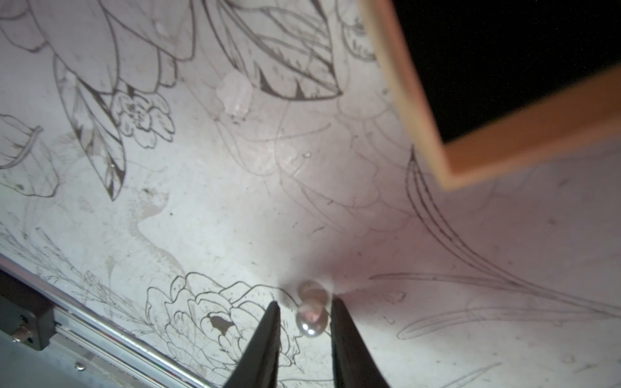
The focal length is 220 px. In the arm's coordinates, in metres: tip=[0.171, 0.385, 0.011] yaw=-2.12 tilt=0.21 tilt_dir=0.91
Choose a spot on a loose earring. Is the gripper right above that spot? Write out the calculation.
Loose earring: at (312, 322)
Going straight down, the gripper lands at: (306, 314)
Gap right in the image: about 0.003 m
Gap up in the image: about -0.002 m
Image right, in the arm's axes = (cos(yaw), sin(yaw)) = (cos(-2.12), sin(-2.12)) = (-0.522, -0.853)
Image up, in the arm's axes = (-sin(yaw), cos(yaw)) = (0.853, -0.522)
Move = gap right * image right + gap up * image up = 0.003 * (-0.522, -0.853) + (-0.002) * (0.853, -0.522) = (-0.003, -0.002) m
Goal = tip + move = (0.171, 0.385) + (-0.003, -0.002) = (0.168, 0.383) m
Length of the move = sqrt((-0.003)^2 + (-0.002)^2) = 0.004 m
Lined up (within 0.02 m)? 0.004 < 0.02, so yes
